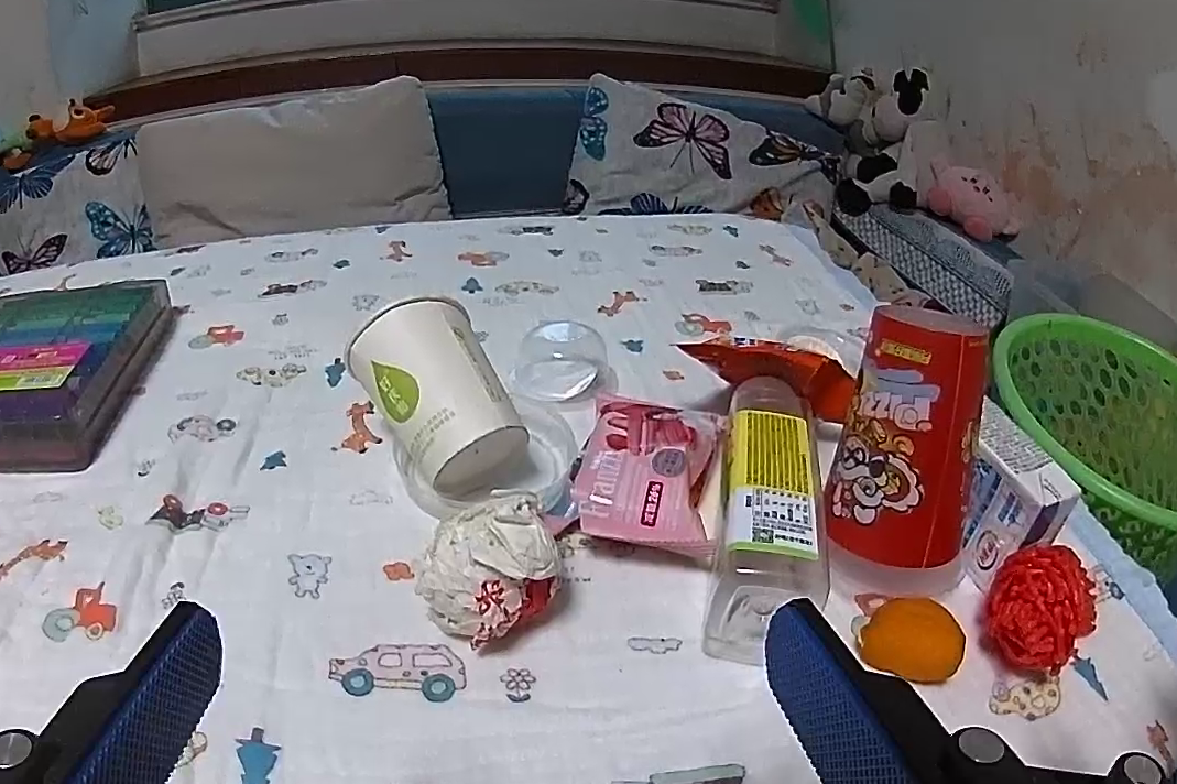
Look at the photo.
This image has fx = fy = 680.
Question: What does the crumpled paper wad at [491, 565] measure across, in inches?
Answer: 2.2 in

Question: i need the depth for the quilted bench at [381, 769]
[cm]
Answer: 22.1 cm

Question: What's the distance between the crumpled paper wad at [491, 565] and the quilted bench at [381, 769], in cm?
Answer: 8.7 cm

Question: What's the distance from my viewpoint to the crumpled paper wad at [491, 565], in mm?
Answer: 244 mm

